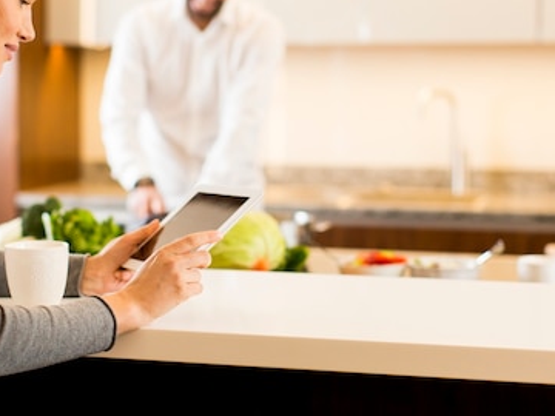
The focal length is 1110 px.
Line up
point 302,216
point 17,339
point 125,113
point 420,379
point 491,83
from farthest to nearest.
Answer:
point 491,83, point 125,113, point 302,216, point 420,379, point 17,339

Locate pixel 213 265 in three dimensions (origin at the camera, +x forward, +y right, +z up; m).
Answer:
(2.12, -0.12, -0.11)

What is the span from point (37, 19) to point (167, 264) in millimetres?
2935

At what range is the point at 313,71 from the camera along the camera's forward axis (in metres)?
4.54

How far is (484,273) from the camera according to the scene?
2384mm

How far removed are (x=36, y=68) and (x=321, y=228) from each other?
79.4 inches

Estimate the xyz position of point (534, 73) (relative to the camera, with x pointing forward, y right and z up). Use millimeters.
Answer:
(4362, 1003, 529)

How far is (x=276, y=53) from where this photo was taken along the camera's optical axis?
12.2ft

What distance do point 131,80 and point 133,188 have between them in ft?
1.69

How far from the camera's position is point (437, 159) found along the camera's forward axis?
4.46 meters

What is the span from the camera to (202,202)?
5.46 ft

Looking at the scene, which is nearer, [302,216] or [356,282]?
[356,282]

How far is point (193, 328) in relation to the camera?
1.43 metres

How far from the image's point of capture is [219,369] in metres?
1.73

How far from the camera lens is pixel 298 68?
4546 mm

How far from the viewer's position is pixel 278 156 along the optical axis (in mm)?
4582

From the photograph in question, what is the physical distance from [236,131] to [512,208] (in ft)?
3.25

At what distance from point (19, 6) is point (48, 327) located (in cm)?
42

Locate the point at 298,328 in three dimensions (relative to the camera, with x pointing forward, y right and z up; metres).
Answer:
(1.43, 0.03, -0.16)

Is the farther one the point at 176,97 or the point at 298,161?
the point at 298,161

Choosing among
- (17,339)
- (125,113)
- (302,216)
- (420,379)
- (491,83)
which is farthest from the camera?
(491,83)

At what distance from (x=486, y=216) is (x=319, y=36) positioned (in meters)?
0.92
